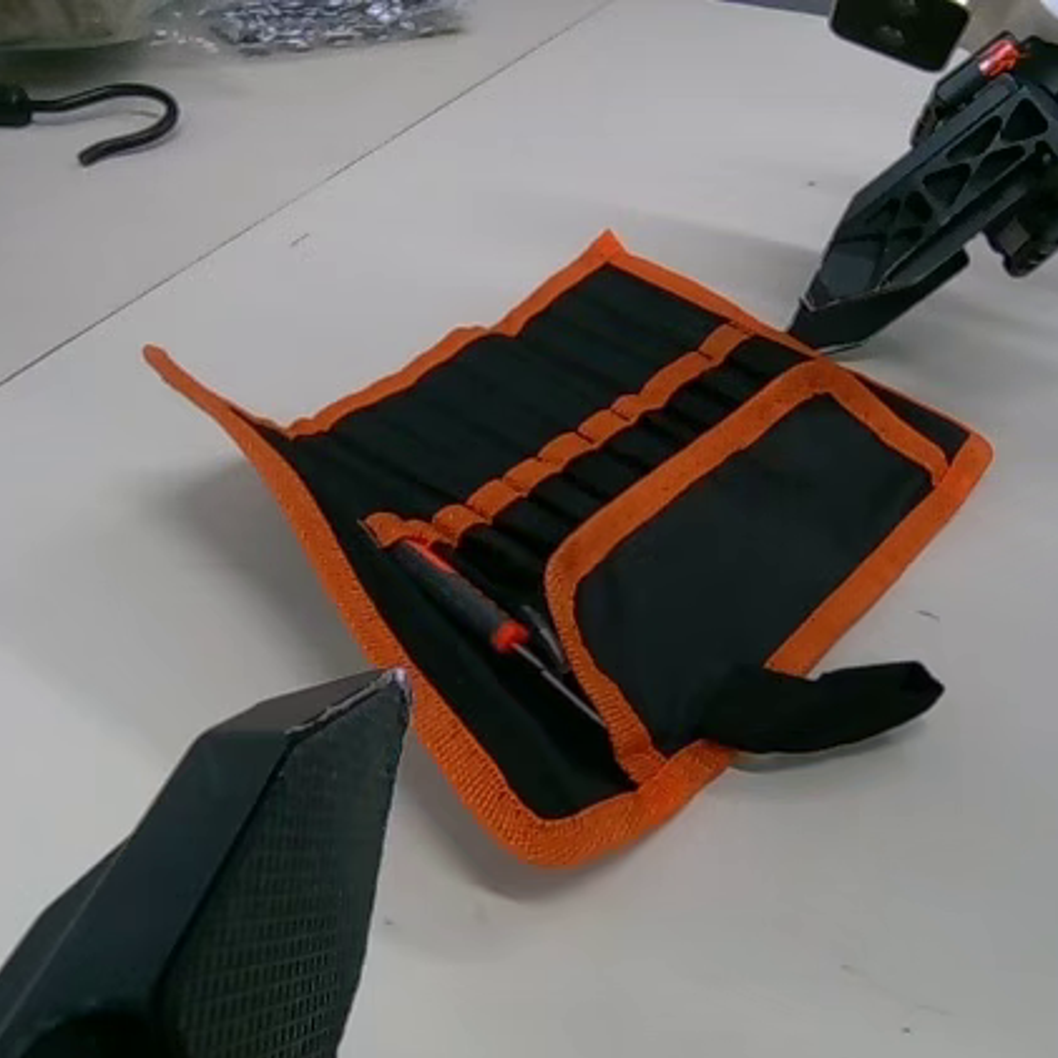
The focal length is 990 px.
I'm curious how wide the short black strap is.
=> Probably around 1.7 cm.
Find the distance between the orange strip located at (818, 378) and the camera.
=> About 31.1 cm from the camera.
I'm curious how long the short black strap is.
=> Approximately 5.3 cm.
